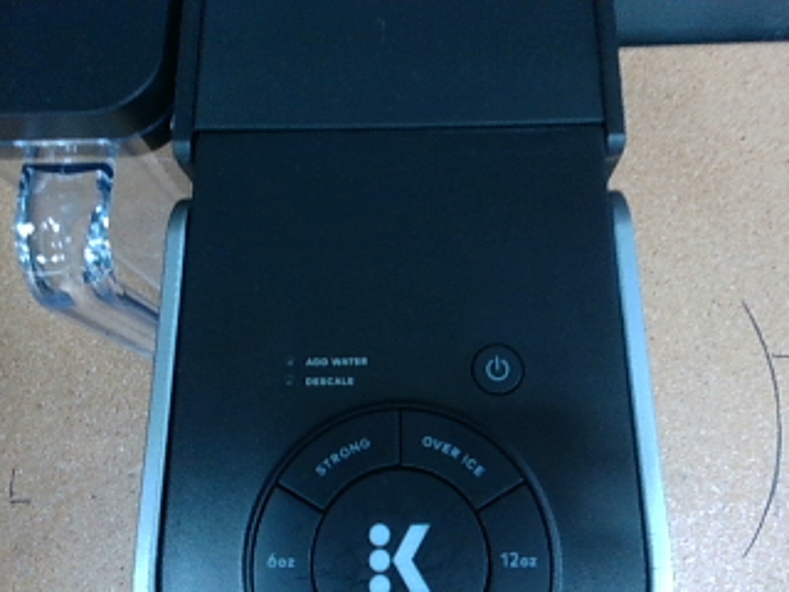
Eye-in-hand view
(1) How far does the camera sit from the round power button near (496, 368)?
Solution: roughly 180 mm
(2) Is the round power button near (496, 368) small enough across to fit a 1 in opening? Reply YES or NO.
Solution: YES
